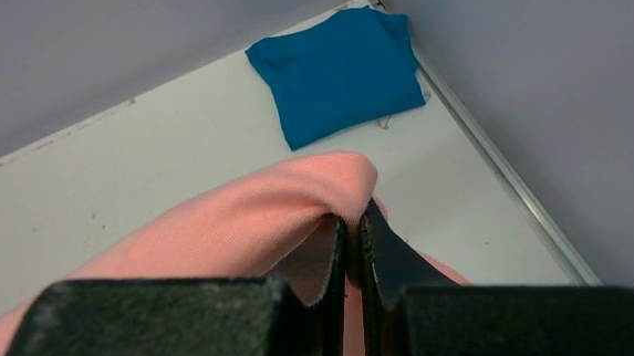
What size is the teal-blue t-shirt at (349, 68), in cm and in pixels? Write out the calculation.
Actual size ≈ 23.1 cm
Endpoints: (274, 95), (412, 47)
Size in the image = √((412 − 274)² + (95 − 47)²) = 146 px
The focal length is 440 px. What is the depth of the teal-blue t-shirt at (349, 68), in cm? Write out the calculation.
Depth = focal length × actual size ÷ size in the image = 440 × 23.1 ÷ 146 = 69.6 cm
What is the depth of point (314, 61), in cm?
69.4
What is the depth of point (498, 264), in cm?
54.9
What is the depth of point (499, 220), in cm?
57.5
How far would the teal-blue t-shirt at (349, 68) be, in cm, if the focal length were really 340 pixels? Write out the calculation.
Depth = focal length × actual size ÷ size in the image = 340 × 23.1 ÷ 146 = 53.8 cm
